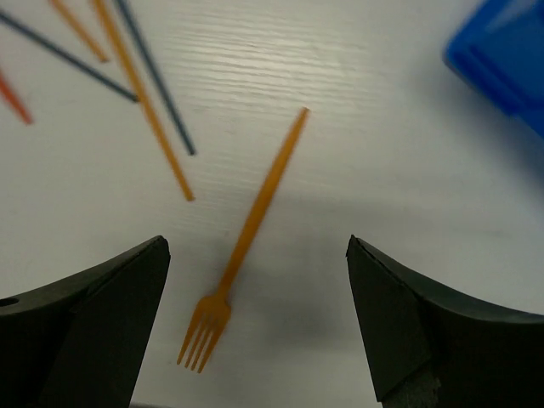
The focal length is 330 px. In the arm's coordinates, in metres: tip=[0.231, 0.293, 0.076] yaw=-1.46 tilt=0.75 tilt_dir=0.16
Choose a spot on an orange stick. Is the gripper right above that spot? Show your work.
Orange stick: pixel (106, 20)
Where the gripper would land: (266, 221)
Gap right in the picture ≈ -0.092 m
Gap up in the picture ≈ 0.118 m
Picture right, in the arm's axes = (cos(yaw), sin(yaw)) = (cos(-1.46), sin(-1.46)) = (0.111, -0.994)
Picture up, in the arm's axes = (-sin(yaw), cos(yaw)) = (0.994, 0.111)
Move = gap right × picture right + gap up × picture up = -0.092 × (0.111, -0.994) + 0.118 × (0.994, 0.111) = (0.107, 0.105) m
Target = tip + move = (0.231, 0.293) + (0.107, 0.105) = (0.338, 0.398) m
Distance to move = √(0.107² + 0.105²) = 0.150 m
Lined up (within 0.02 m)? 0.150 ≥ 0.02, so no
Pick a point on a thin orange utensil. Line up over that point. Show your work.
Thin orange utensil: pixel (210, 318)
Where the gripper would land: (266, 221)
Gap right in the picture ≈ -0.039 m
Gap up in the picture ≈ -0.066 m
Picture right, in the arm's axes = (cos(yaw), sin(yaw)) = (cos(-1.46), sin(-1.46)) = (0.111, -0.994)
Picture up, in the arm's axes = (-sin(yaw), cos(yaw)) = (0.994, 0.111)
Move = gap right × picture right + gap up × picture up = -0.039 × (0.111, -0.994) + (-0.066) × (0.994, 0.111) = (-0.070, 0.031) m
Target = tip + move = (0.231, 0.293) + (-0.070, 0.031) = (0.161, 0.324) m
Distance to move = √((-0.070)² + 0.031²) = 0.077 m
Lined up before the move (within 0.02 m)? 0.077 ≥ 0.02, so no
